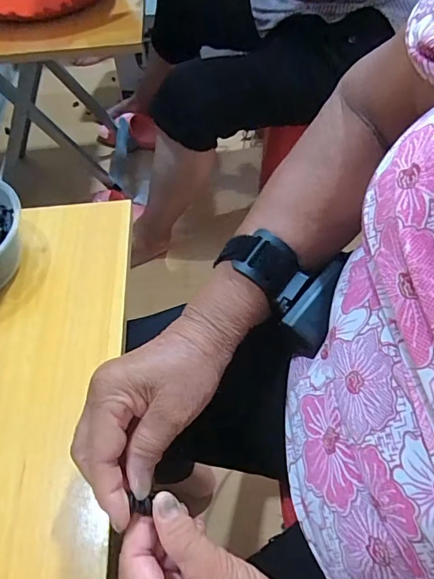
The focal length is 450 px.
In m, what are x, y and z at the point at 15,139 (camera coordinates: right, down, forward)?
(-0.574, -0.423, 1.258)

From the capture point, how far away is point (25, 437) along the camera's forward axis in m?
0.335

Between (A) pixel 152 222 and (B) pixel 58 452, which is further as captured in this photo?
(A) pixel 152 222

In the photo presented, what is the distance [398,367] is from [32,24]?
779 millimetres

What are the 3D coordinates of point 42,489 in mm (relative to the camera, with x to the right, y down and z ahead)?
(-126, 145, 313)

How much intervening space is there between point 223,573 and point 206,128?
2.466ft

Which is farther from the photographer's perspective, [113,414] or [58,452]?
[58,452]

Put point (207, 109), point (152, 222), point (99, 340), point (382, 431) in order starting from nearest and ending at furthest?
1. point (382, 431)
2. point (99, 340)
3. point (207, 109)
4. point (152, 222)

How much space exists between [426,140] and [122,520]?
25.9 cm

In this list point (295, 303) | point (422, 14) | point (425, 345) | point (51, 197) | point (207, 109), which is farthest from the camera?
point (51, 197)

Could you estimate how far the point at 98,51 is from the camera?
71.9cm

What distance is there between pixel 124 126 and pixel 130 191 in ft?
0.836

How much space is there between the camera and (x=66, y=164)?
1393 mm

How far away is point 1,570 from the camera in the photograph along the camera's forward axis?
0.932 feet

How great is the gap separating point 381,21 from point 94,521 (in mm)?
836

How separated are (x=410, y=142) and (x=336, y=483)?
0.182 m

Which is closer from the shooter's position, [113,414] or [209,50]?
[113,414]

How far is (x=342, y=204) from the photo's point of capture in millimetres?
322

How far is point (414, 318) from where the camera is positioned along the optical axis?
0.653 feet

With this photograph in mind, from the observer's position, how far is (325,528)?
256mm

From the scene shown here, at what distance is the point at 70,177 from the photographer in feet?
4.683

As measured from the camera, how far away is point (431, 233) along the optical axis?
0.626ft

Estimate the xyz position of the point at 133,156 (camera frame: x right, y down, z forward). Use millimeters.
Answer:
(-248, -389, 1316)
